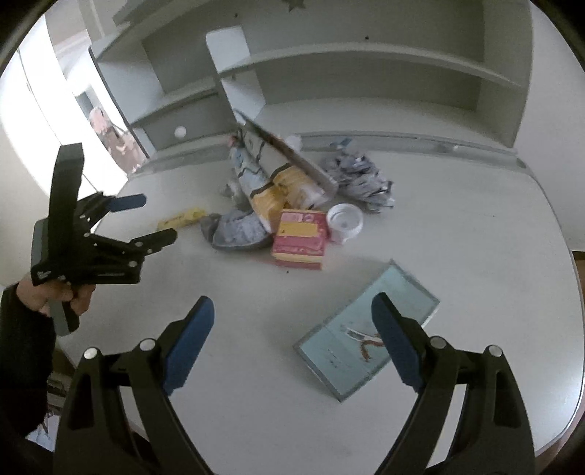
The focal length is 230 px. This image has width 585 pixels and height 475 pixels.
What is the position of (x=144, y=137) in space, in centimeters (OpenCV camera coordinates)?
(-33.6, -22.9, 38.3)

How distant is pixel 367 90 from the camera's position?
1.169 feet

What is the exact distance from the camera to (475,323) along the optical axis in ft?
0.41

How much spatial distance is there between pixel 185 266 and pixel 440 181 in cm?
29.7

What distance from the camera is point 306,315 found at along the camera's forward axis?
16.5cm

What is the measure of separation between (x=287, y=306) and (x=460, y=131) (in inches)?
14.75

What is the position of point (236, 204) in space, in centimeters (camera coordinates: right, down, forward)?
(-6.1, -3.7, 23.1)

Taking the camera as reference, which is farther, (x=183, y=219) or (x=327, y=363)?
(x=183, y=219)

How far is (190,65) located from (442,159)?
519mm

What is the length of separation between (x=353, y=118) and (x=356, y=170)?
0.18m

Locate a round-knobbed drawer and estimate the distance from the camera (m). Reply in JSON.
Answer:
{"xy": [179, 132], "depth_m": 0.356}

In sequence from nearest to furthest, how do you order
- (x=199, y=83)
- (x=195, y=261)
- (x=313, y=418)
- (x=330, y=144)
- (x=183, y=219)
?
(x=313, y=418) → (x=195, y=261) → (x=183, y=219) → (x=330, y=144) → (x=199, y=83)

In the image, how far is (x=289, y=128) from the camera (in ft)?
1.08

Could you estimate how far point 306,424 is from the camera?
117 mm

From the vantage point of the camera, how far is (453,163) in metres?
0.23

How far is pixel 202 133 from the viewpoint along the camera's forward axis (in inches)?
14.66

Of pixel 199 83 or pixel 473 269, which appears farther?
pixel 199 83

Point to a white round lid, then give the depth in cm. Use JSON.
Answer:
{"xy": [346, 219], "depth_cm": 19.2}

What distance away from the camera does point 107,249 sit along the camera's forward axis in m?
0.14
